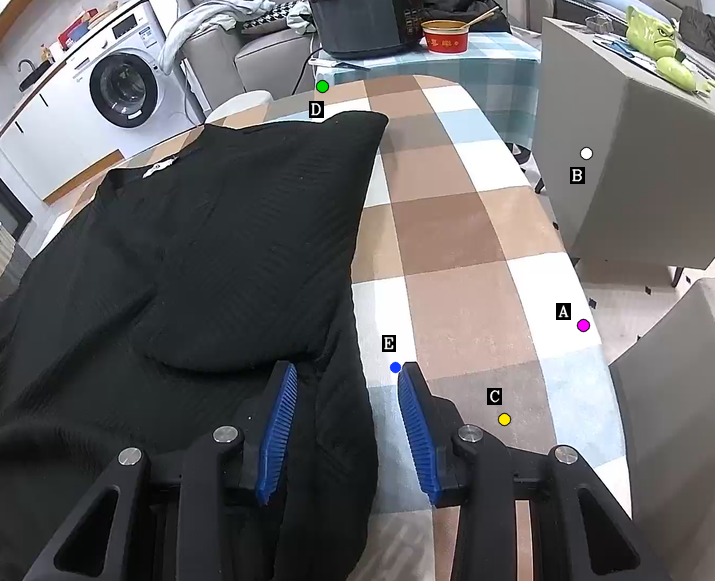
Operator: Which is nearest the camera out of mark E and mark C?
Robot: mark C
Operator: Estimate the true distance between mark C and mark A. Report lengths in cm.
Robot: 8
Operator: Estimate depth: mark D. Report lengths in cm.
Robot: 70
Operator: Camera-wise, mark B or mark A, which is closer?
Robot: mark A
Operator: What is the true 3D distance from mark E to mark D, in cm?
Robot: 78
